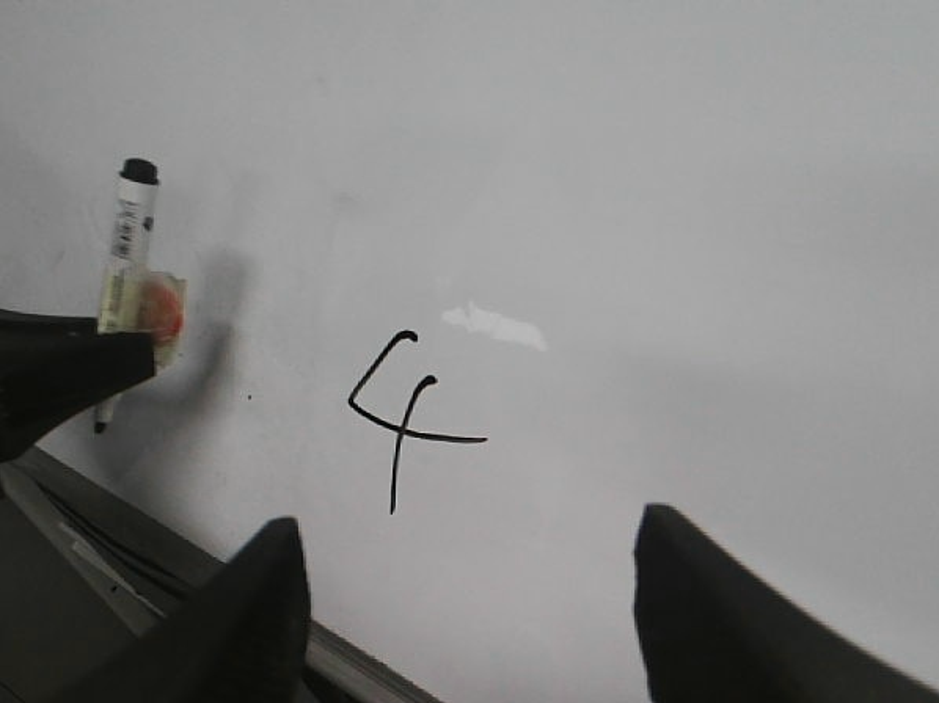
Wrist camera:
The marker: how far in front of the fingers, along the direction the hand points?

~24.1 centimetres

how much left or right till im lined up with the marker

left: 13.9 centimetres

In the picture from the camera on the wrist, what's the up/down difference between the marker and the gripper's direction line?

up: 2.7 centimetres

